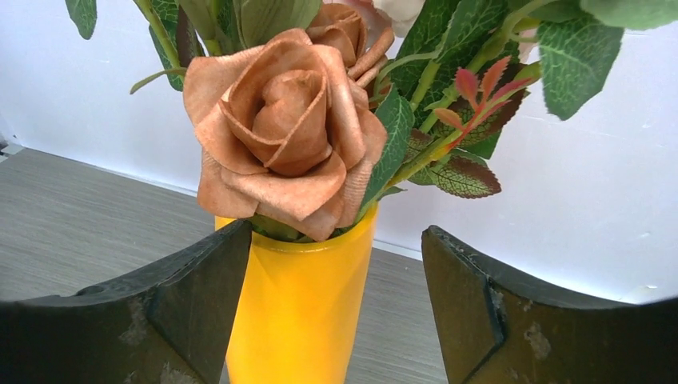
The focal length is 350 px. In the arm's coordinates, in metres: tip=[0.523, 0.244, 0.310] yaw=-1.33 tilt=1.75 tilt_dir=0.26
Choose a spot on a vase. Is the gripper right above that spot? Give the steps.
Vase: pixel (295, 324)
Where the gripper would land: (327, 283)
Offset right in the picture: about -0.016 m
Offset up in the picture: about -0.001 m
Picture right, in the arm's axes = (cos(yaw), sin(yaw)) = (cos(-1.33), sin(-1.33)) = (0.238, -0.971)
Picture up, in the arm's axes = (-sin(yaw), cos(yaw)) = (0.971, 0.238)
Move = offset right * picture right + offset up * picture up = -0.016 * (0.238, -0.971) + (-0.001) * (0.971, 0.238) = (-0.005, 0.015) m
Target = tip + move = (0.523, 0.244) + (-0.005, 0.015) = (0.518, 0.259) m
Distance to move = sqrt((-0.005)^2 + 0.015^2) = 0.016 m
Lined up (within 0.02 m)? 0.016 < 0.02, so yes
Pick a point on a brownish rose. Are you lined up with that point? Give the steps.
Brownish rose: pixel (290, 134)
Where the gripper would land: (327, 283)
Offset right in the picture: about -0.015 m
Offset up in the picture: about -0.032 m, ignoring height (the point only appears above the landing spot because of the viewpoint)
Picture right, in the arm's axes = (cos(yaw), sin(yaw)) = (cos(-1.33), sin(-1.33)) = (0.238, -0.971)
Picture up, in the arm's axes = (-sin(yaw), cos(yaw)) = (0.971, 0.238)
Move = offset right * picture right + offset up * picture up = -0.015 * (0.238, -0.971) + (-0.032) * (0.971, 0.238) = (-0.035, 0.007) m
Target = tip + move = (0.523, 0.244) + (-0.035, 0.007) = (0.488, 0.251) m
Distance to move = sqrt((-0.035)^2 + 0.007^2) = 0.036 m
Lined up (within 0.02 m)? 0.036 >= 0.02, so no
